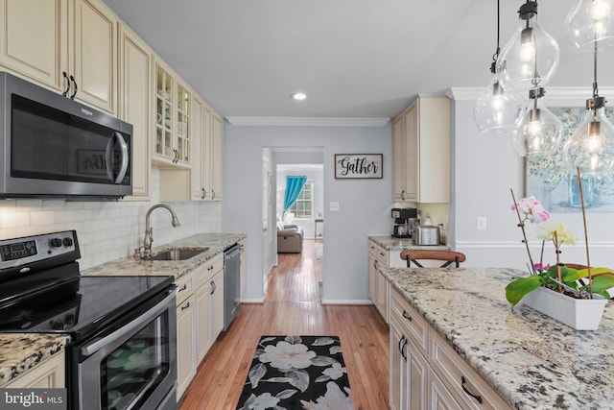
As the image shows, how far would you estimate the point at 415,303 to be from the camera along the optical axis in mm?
1374

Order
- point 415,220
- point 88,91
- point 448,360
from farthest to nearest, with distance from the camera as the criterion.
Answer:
1. point 415,220
2. point 88,91
3. point 448,360

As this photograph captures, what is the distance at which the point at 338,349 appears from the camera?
9.42ft

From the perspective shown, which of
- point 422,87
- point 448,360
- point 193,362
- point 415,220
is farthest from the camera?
point 415,220

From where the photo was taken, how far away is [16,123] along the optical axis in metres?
1.13

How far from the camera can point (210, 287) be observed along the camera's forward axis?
2621 millimetres

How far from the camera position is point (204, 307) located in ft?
8.18

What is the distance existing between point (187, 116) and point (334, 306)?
2.77 meters

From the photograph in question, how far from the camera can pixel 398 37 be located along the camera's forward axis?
2041 millimetres

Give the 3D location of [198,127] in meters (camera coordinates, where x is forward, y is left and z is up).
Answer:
(3.17, 1.07, 0.77)

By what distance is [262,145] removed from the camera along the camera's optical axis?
412cm

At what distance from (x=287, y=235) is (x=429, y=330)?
672 cm

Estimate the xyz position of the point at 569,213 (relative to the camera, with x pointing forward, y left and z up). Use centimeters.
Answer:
(304, -248, -8)

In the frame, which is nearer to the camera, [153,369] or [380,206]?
[153,369]

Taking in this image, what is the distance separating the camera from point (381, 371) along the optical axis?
2521 mm

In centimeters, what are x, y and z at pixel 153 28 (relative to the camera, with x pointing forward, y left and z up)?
(195, 93, 107)

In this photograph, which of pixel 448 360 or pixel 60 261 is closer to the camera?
pixel 448 360

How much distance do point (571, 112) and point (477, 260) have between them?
65.6 inches

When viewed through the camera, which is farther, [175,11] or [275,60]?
[275,60]

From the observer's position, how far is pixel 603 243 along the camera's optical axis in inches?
119

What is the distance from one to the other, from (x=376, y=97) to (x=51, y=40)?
8.51 feet

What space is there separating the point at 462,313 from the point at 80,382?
1.39 m

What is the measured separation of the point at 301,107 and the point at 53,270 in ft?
8.82
